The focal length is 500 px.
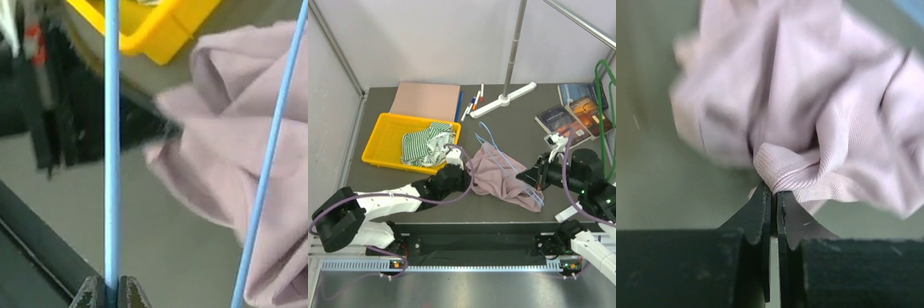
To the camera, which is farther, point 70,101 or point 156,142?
point 156,142

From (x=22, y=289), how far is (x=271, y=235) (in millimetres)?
273

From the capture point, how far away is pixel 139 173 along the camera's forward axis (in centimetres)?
45.6

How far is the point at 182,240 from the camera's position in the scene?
0.412 metres

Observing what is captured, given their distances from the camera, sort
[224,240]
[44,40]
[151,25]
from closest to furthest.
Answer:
1. [44,40]
2. [224,240]
3. [151,25]

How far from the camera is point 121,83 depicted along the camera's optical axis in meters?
0.333

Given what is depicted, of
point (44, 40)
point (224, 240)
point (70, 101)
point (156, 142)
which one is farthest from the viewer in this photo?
point (224, 240)

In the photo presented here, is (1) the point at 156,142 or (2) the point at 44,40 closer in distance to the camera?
(2) the point at 44,40

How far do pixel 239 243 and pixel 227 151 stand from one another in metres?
0.083

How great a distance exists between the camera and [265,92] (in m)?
0.352

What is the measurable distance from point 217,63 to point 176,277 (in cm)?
17.0

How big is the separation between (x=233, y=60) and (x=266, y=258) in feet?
0.476

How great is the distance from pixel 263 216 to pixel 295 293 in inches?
2.04

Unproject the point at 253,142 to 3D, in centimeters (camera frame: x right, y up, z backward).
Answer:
(6.5, 0.7, -33.4)

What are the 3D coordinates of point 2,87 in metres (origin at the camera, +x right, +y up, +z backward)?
(-0.089, 0.039, -0.296)

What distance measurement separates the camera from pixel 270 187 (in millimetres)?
331

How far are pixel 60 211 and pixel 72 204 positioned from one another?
0.015m

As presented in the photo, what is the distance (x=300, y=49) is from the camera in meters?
0.349

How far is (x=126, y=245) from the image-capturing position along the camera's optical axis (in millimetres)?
438

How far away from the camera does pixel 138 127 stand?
0.342 meters

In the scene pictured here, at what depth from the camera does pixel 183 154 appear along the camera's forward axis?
36.3cm

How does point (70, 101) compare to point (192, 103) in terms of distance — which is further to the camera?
point (192, 103)

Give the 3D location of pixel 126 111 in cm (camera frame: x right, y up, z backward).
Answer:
(-1.9, 2.7, -33.5)
